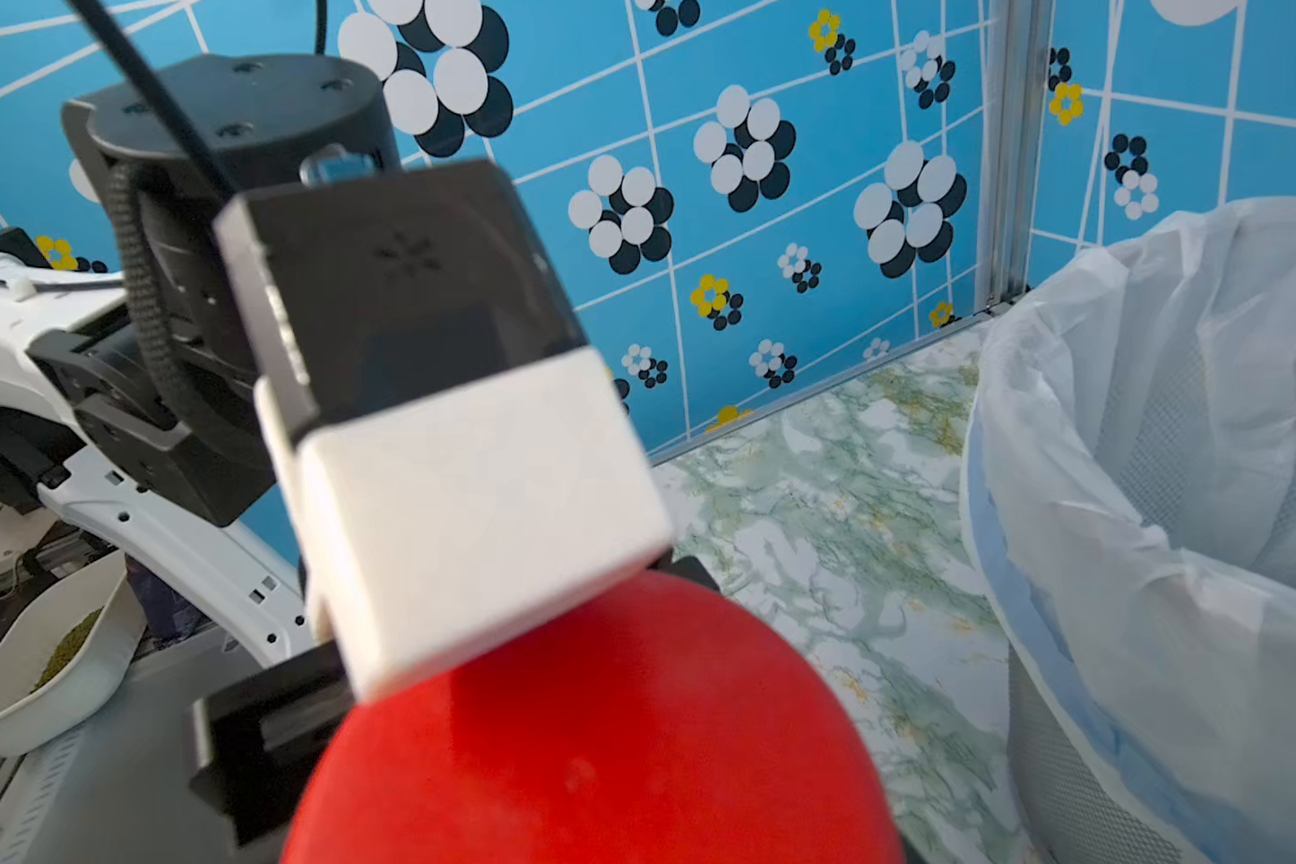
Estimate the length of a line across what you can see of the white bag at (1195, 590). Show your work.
Physical span: about 24.3 cm
Opposite edges: (1195, 215), (1195, 848)
Apparent span = 848 - 215 = 633 px
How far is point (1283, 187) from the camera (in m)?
0.451
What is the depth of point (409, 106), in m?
0.521
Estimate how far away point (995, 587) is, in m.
0.234
